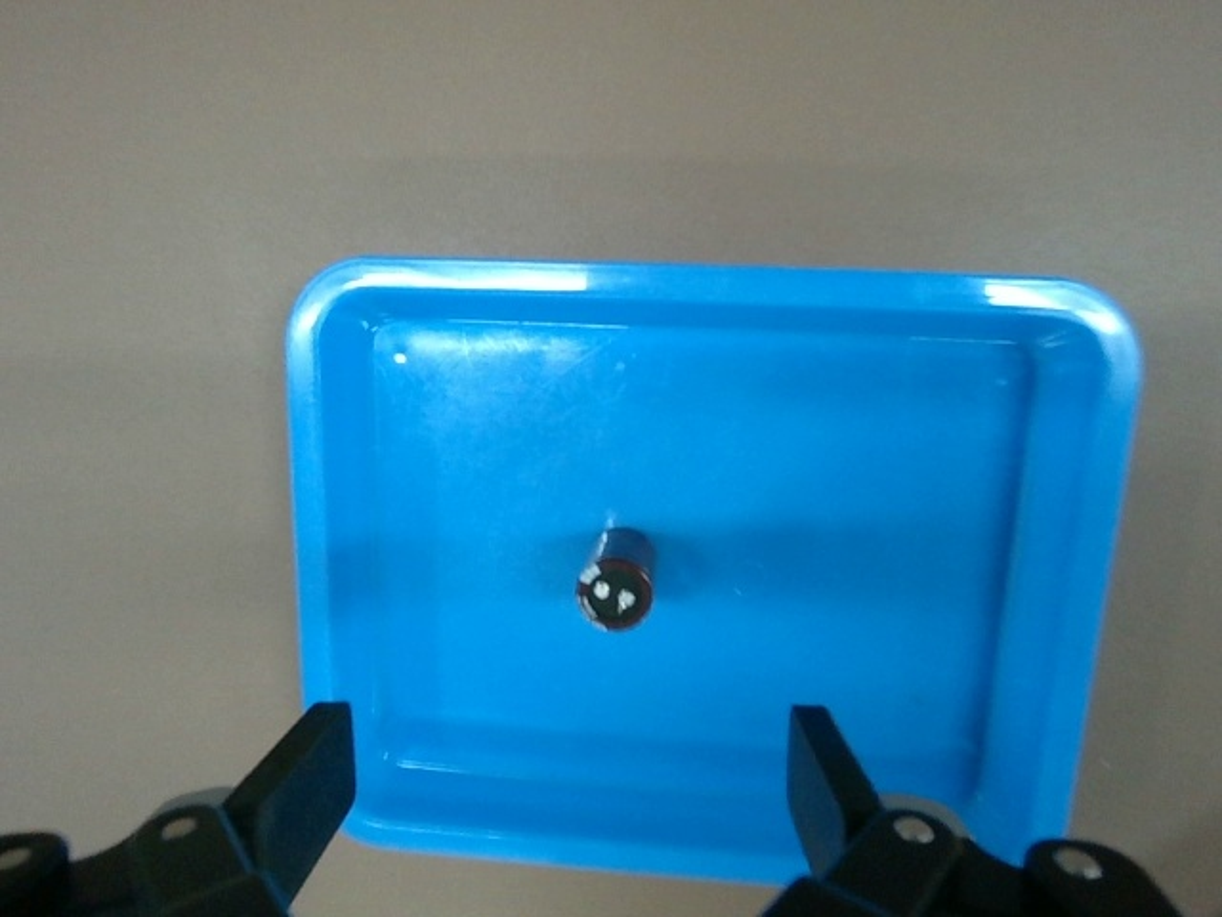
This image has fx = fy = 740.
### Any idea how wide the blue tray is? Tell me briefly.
From the image, the width of the blue tray is estimated at 33.1 cm.

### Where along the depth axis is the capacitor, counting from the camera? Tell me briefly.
The range from the camera to the capacitor is 28.0 cm.

